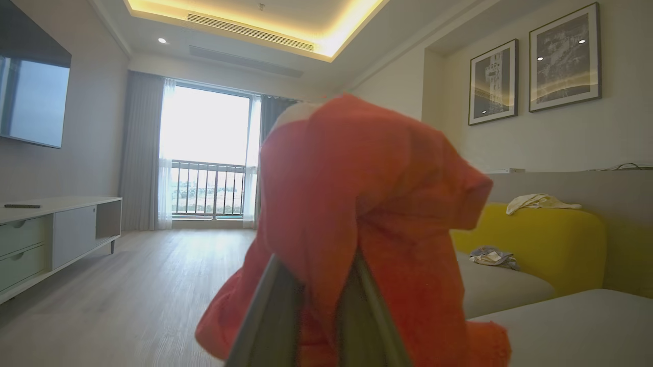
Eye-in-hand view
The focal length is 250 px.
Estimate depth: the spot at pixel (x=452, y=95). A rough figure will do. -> Close to 246 cm.
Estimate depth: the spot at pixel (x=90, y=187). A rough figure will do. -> Close to 225 cm.
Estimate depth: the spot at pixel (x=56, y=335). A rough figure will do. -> Close to 98 cm.
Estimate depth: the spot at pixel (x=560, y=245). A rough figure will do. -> Close to 112 cm.
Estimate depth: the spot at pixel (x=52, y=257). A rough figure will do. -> Close to 123 cm.
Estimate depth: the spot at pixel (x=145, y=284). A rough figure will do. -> Close to 157 cm.
